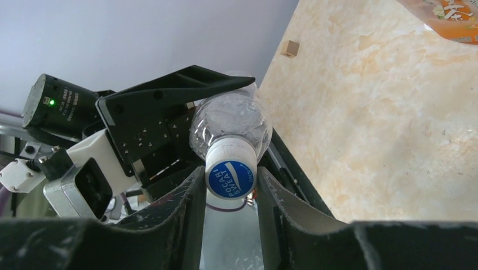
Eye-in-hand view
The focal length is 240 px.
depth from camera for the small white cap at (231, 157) 13.2 cm
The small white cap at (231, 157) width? 2.8 cm
